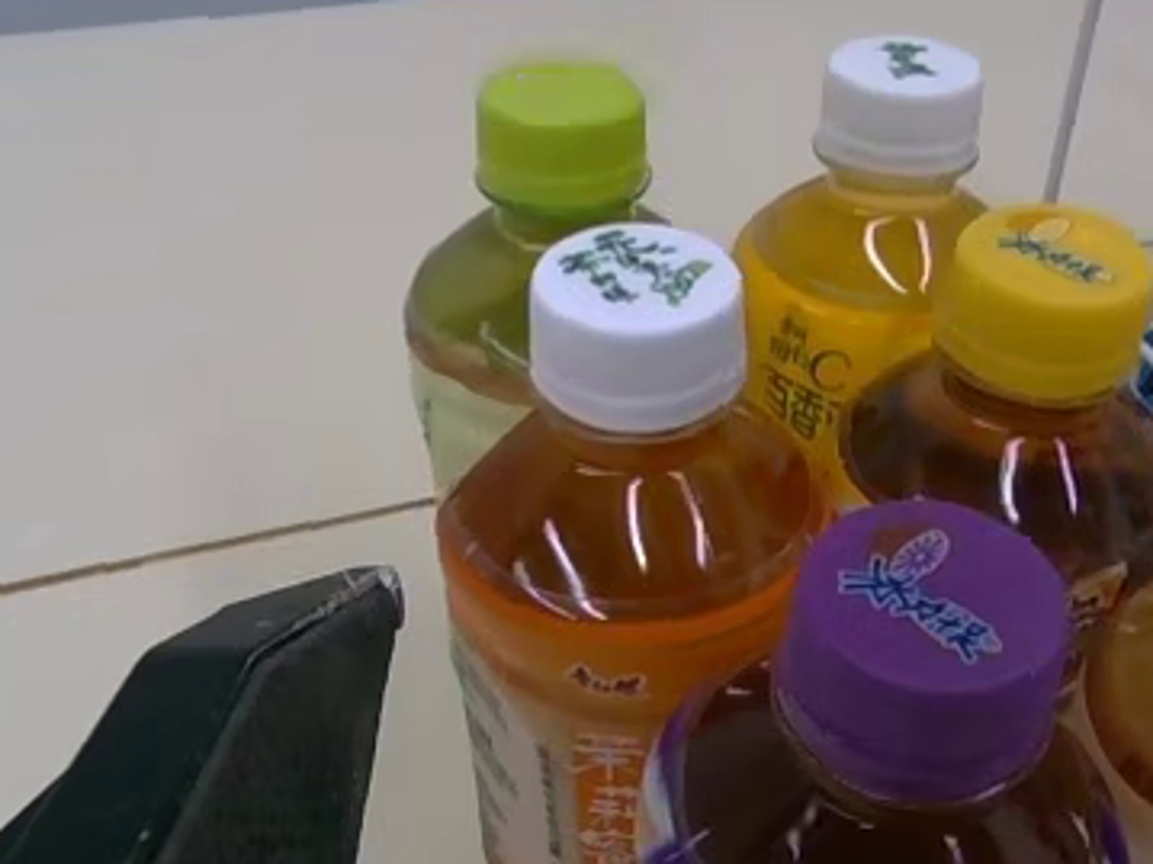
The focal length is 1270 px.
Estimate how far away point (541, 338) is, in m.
0.177
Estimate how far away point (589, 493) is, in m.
0.183
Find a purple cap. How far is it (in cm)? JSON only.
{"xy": [920, 676], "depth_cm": 12.8}
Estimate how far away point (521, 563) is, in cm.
18.3
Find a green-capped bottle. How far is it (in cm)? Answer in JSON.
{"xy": [563, 123], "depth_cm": 22.0}
